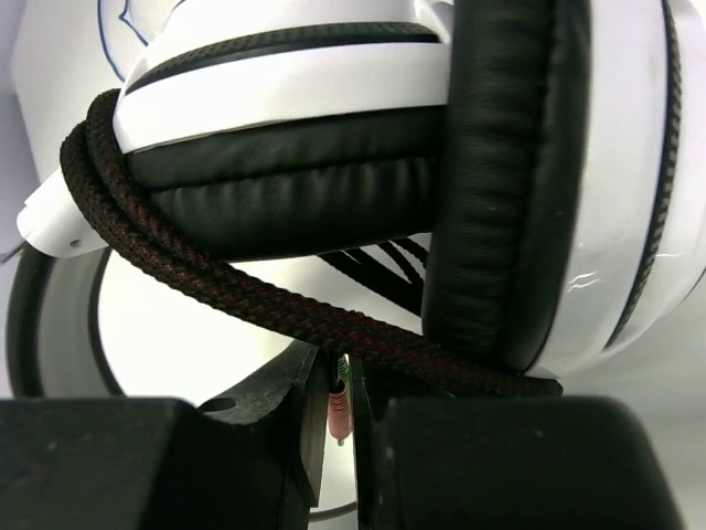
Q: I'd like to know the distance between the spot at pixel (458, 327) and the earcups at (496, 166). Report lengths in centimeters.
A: 3.1 cm
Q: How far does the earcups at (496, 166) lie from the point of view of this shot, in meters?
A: 0.069 m
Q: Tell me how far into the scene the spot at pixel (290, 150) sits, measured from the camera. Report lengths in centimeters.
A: 7.4 cm
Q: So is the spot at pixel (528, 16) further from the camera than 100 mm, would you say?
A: No
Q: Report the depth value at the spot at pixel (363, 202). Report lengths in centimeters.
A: 7.5 cm
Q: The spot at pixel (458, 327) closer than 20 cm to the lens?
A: Yes
